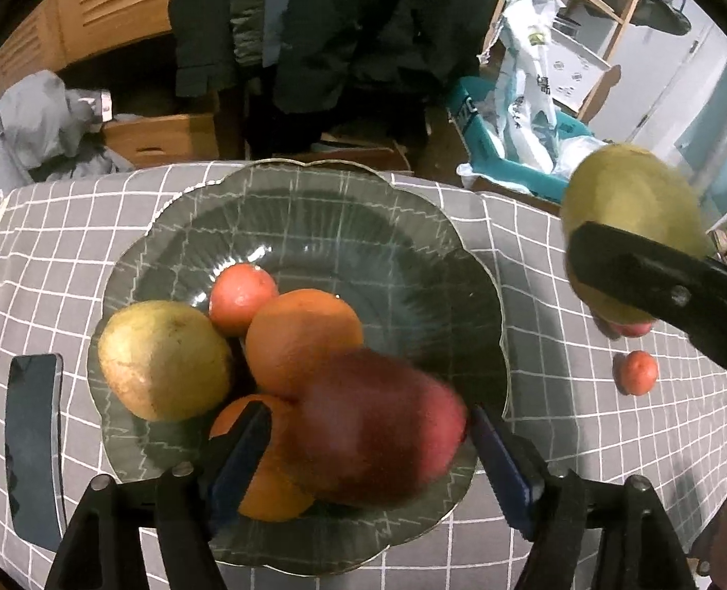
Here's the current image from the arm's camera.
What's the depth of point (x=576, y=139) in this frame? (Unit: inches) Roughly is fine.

roughly 16 inches

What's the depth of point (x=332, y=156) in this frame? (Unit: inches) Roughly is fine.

roughly 25 inches

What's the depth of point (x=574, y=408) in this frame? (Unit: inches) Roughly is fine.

roughly 8 inches

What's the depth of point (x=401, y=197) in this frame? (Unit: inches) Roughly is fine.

roughly 8 inches

